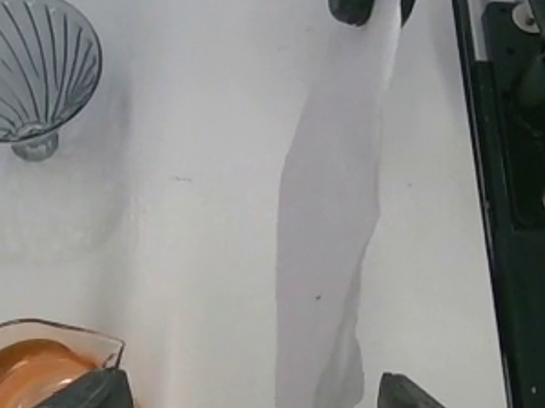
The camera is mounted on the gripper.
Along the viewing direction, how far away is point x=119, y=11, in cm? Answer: Roughly 55.8 centimeters from the viewpoint.
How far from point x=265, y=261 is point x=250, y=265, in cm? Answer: roughly 1.0 centimeters
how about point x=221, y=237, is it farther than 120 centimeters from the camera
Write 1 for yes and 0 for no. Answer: 0
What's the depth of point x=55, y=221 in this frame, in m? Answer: Point x=55, y=221 sits about 0.473 meters away.
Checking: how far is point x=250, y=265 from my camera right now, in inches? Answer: About 18.6 inches from the camera.
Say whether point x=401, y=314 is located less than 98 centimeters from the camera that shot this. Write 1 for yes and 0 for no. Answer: 1
